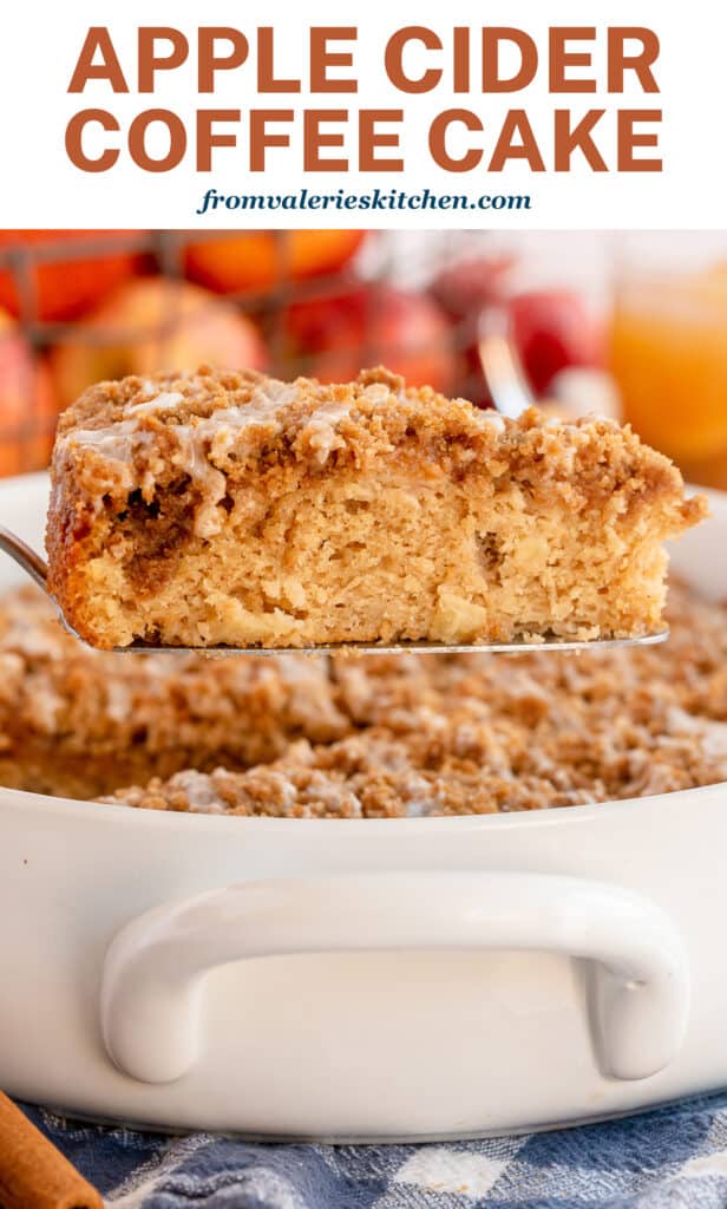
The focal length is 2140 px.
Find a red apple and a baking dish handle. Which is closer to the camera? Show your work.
Red apple: at (155, 335), depth ≈ 77.9 cm
Baking dish handle: at (405, 923), depth ≈ 39.8 cm
Compare the depths: 39.8 < 77.9
Answer: baking dish handle
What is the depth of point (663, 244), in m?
0.995
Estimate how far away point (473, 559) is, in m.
0.472
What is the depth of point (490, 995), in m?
0.418
